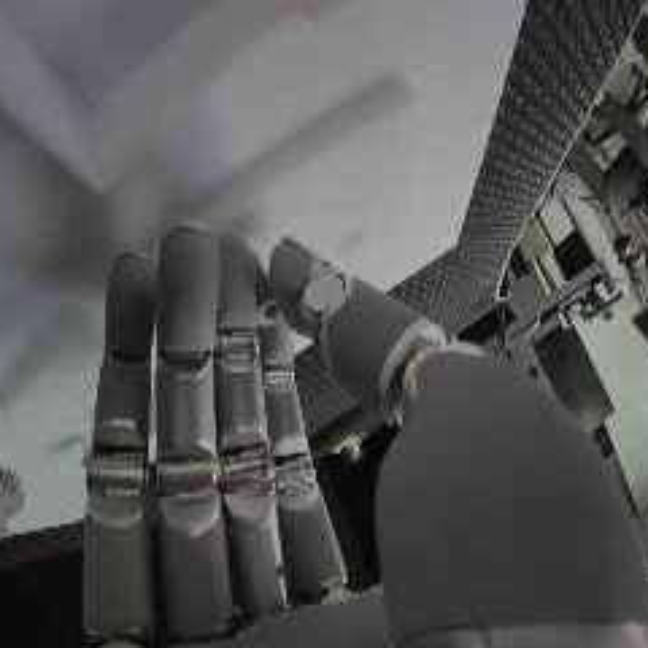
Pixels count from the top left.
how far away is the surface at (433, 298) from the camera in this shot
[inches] Seen from the camera, the surface at (433, 298) lies at a depth of 14.2 inches.
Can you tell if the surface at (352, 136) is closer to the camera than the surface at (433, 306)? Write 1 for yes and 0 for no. 1
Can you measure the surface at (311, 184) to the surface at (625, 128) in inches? Straight-line distance, the surface at (311, 184) to the surface at (625, 128): 107.4 inches.
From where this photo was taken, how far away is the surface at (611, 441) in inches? The z-distance from the camera to the surface at (611, 441) is 121.0 inches.
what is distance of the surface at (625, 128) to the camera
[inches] The distance from the camera to the surface at (625, 128) is 69.3 inches.
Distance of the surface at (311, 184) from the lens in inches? The surface at (311, 184) appears at a camera distance of 5.2 inches.
